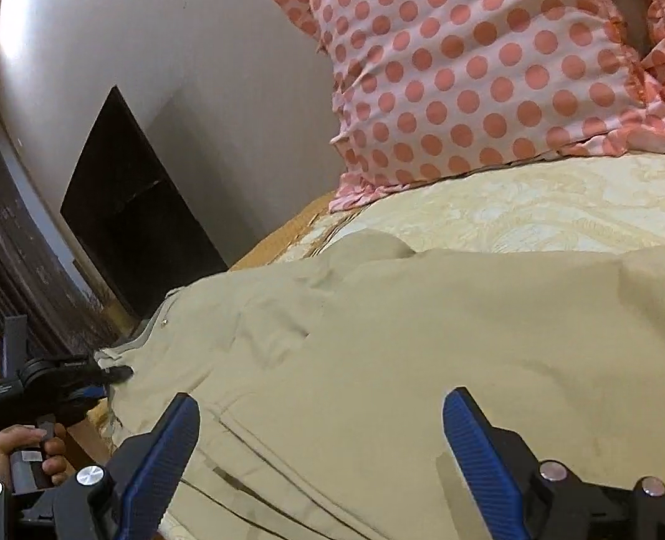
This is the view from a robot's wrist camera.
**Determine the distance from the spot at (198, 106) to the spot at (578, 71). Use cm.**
Approximately 83.1 centimetres

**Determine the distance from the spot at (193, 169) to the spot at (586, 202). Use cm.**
Approximately 97.4 centimetres

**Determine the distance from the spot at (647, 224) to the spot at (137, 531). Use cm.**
Approximately 27.8 centimetres

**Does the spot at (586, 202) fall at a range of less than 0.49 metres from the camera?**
Yes

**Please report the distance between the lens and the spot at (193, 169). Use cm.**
Approximately 99.4 centimetres

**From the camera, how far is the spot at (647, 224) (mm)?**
Approximately 178 millimetres

